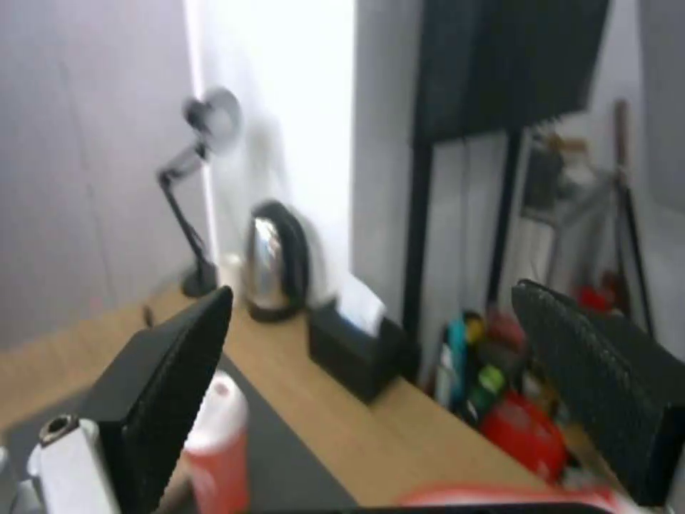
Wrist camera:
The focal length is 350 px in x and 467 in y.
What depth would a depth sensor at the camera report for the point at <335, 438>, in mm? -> The camera depth at the point at <335, 438> is 656 millimetres.
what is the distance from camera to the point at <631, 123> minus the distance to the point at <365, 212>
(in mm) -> Relative to the point at <365, 212>, the point at <631, 123> is further back by 1180 millimetres.
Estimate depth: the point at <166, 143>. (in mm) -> Measured from the camera, the point at <166, 143> is 1301 millimetres away.
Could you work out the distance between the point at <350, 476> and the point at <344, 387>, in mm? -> The actual distance between the point at <350, 476> and the point at <344, 387> is close to 177 millimetres.
